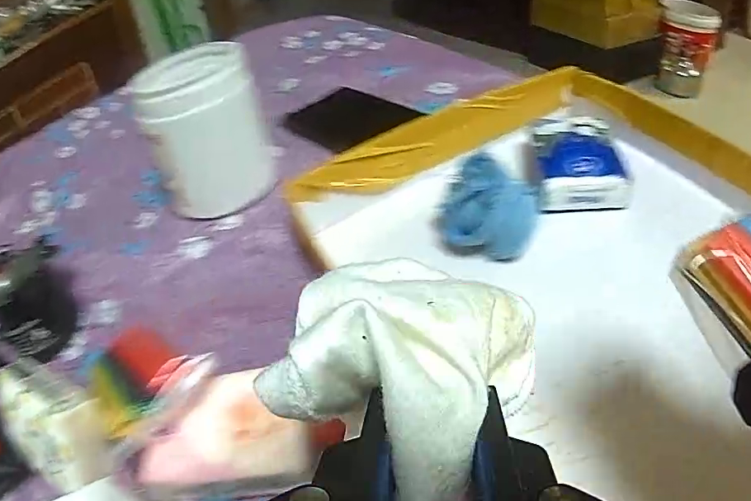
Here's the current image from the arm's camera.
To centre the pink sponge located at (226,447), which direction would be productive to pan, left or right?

Left

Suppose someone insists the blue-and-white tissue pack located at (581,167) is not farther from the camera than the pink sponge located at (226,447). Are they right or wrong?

Wrong

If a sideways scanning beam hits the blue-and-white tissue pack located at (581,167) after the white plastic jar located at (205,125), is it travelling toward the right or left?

Right

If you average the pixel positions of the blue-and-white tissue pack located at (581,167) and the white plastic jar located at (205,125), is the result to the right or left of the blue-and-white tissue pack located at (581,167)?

Left

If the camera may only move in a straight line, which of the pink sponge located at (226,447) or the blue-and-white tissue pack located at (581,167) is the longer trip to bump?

The blue-and-white tissue pack

